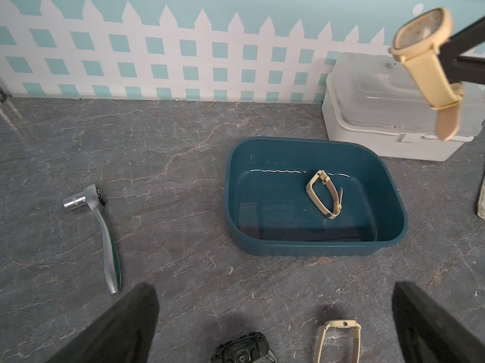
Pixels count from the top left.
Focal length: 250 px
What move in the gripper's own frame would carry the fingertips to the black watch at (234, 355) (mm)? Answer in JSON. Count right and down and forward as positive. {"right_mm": -34, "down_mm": 168, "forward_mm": 65}
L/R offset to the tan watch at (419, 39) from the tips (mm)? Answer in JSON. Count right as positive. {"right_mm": 91}
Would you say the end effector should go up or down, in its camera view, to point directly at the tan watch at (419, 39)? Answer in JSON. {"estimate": "up"}
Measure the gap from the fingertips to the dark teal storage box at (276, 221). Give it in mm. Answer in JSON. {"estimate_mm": 279}
